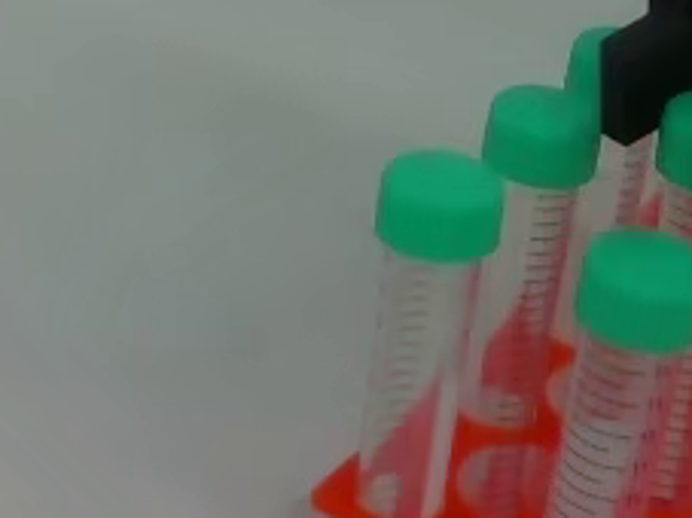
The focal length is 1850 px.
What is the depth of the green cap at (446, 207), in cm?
30.3
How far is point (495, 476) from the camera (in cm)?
35.1
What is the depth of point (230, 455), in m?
0.425
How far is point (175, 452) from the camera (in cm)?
42.4
